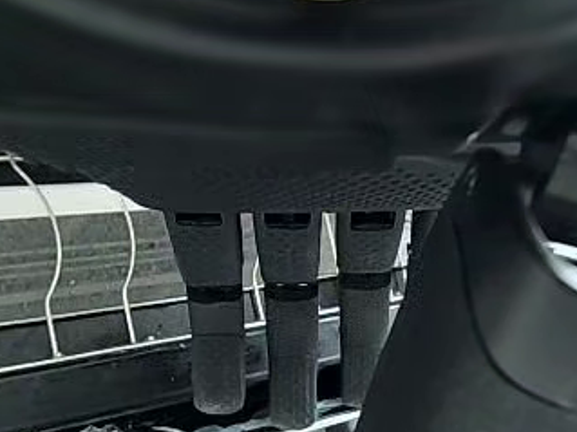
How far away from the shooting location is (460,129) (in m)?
0.06

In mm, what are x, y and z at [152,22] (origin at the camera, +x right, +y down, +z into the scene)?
(-12, -17, 52)

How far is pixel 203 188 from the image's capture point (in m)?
0.08

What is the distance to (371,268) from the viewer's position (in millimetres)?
131

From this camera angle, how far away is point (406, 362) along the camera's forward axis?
0.228ft

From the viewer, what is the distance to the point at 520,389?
0.192 ft

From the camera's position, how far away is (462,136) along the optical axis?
6.2 centimetres

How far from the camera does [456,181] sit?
69mm

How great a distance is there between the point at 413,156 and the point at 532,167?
0.044ft

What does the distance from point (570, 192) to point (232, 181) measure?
0.139 ft

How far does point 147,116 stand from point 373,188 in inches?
1.41

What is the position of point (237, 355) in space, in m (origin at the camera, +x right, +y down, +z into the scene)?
(-0.013, 0.037, 0.142)

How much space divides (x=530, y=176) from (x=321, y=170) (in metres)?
0.03

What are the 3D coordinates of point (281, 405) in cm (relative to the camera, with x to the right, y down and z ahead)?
(-0.2, 5.1, 14.2)

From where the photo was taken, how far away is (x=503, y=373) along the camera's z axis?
5.9 centimetres

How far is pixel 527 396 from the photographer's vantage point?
5.8 cm

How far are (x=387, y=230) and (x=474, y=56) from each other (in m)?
0.07

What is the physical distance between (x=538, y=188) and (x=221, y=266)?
0.283 feet
